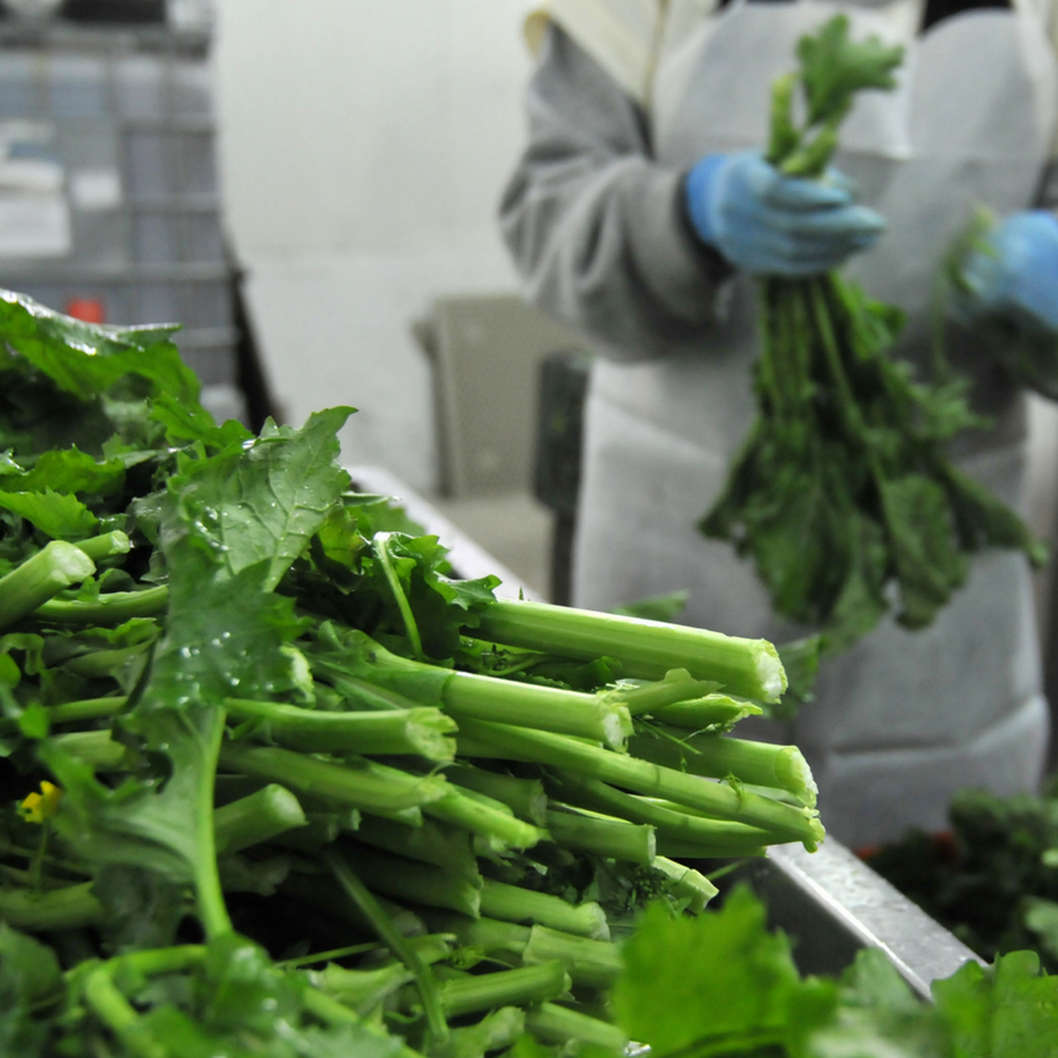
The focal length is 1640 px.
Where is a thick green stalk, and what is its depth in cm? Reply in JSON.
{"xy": [648, 779], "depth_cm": 61.4}
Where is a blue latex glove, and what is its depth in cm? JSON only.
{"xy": [776, 217], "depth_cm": 108.5}
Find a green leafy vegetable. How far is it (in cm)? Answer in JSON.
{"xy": [849, 418], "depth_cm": 106.8}
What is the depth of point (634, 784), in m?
0.614
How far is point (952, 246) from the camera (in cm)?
119.2
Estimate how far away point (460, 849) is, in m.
0.600
